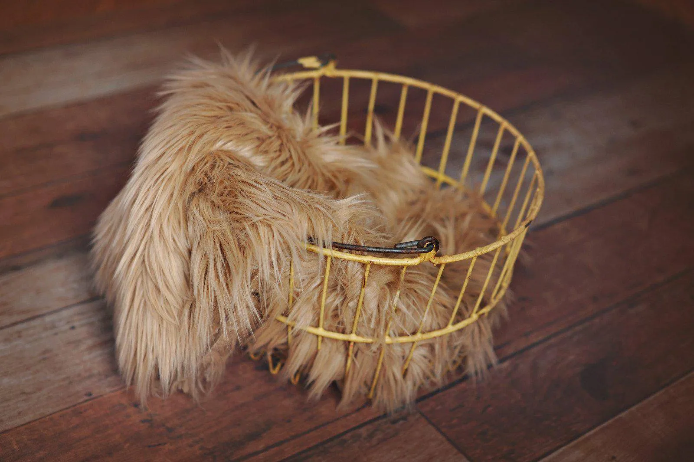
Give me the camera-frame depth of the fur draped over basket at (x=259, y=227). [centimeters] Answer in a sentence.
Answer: The distance from the camera to the fur draped over basket at (x=259, y=227) is 77.7 centimeters.
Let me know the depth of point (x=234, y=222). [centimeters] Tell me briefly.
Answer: Point (x=234, y=222) appears at a camera distance of 78.3 centimeters.
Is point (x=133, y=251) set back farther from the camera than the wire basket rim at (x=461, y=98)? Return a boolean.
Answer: false
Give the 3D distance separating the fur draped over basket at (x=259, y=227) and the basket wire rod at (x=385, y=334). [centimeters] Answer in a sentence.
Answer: Taking depth into account, the fur draped over basket at (x=259, y=227) and the basket wire rod at (x=385, y=334) are 14.1 centimeters apart.
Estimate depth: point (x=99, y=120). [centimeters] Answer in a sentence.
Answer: Seen from the camera, point (x=99, y=120) lies at a depth of 116.3 centimeters.
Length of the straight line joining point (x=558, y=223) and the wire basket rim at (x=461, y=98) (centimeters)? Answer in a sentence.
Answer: The wire basket rim at (x=461, y=98) lies at a distance from point (x=558, y=223) of about 19.5 centimeters.
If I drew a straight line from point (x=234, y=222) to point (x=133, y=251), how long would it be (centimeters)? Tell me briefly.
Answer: From point (x=234, y=222) to point (x=133, y=251) it is 9.3 centimeters.
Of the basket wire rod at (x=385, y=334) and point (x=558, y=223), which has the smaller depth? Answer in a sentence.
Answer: For the basket wire rod at (x=385, y=334) versus point (x=558, y=223), closer to the camera is the basket wire rod at (x=385, y=334).
